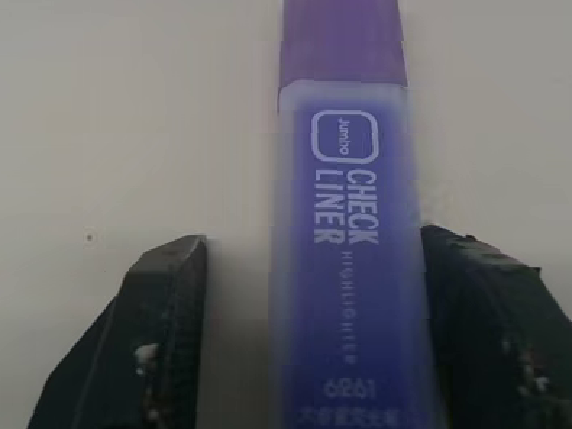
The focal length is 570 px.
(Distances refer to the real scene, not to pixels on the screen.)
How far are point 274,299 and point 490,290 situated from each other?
3.2 centimetres

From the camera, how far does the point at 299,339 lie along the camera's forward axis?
0.084m

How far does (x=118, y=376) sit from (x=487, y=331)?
47 millimetres

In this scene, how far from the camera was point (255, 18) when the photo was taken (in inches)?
5.54

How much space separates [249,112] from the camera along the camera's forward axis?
12.5cm

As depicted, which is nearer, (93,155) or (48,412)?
(48,412)

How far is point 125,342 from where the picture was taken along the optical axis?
0.068 m

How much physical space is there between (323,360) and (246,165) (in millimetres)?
48

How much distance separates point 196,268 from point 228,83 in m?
0.050

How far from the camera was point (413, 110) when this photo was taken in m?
0.129

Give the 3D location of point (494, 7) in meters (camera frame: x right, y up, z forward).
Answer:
(0.053, 0.053, 0.147)

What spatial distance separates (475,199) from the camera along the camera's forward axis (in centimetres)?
11.7

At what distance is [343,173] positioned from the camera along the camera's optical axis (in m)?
0.099

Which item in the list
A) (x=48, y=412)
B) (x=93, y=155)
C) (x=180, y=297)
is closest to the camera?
(x=48, y=412)

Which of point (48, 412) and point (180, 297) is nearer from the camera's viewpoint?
point (48, 412)

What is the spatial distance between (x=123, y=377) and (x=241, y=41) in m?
0.094

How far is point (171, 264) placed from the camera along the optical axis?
0.089 metres

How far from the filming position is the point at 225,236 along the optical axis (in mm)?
109

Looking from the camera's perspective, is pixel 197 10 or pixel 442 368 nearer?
pixel 442 368

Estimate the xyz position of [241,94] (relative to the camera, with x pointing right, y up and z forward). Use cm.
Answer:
(-1.0, 2.6, 12.7)

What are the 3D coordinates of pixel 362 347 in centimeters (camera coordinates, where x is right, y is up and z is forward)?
(1.1, -1.9, 8.3)

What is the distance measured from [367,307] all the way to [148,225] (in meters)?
0.046

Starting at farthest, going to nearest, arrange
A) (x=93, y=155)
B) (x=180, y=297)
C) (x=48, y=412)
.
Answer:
(x=93, y=155)
(x=180, y=297)
(x=48, y=412)
